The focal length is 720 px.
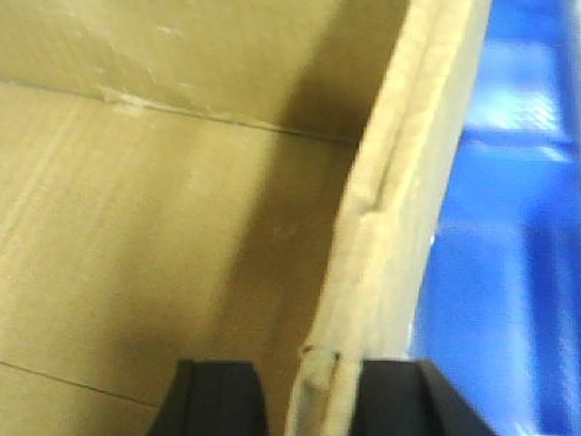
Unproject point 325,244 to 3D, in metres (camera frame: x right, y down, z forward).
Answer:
(0.016, 0.012, 0.333)

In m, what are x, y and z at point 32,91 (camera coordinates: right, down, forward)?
(-0.140, -0.069, 0.395)

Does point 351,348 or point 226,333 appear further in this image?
point 226,333

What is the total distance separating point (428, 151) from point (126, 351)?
0.218 m

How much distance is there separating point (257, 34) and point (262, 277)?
10.7 centimetres

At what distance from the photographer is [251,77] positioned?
0.332 meters

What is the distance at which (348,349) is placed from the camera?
0.103m

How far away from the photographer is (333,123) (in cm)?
34.6

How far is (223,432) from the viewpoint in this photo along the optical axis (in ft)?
0.312

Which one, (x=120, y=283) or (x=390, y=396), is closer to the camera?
(x=390, y=396)

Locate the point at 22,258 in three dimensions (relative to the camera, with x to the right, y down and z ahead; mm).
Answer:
(-125, 19, 340)

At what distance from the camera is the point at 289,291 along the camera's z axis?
31.9 cm

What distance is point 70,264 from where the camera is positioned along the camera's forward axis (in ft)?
1.101

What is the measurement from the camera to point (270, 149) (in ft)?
1.175

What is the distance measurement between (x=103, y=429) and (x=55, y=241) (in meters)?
0.096

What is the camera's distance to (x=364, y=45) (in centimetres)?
29.7

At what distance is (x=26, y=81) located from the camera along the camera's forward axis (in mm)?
393

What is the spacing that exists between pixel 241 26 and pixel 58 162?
0.125 m

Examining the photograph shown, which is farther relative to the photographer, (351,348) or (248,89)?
(248,89)

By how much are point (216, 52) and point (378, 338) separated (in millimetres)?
236

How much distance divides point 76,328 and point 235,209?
8.9 centimetres
